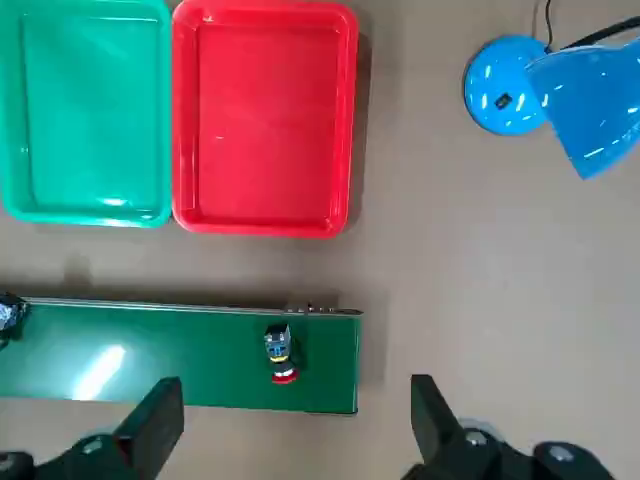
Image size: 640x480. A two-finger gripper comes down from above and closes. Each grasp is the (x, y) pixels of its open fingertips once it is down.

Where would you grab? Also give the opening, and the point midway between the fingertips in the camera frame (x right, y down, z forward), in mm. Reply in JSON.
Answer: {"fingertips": [[264, 355], [298, 351]], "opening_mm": 51, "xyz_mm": [-58, 161, 559]}

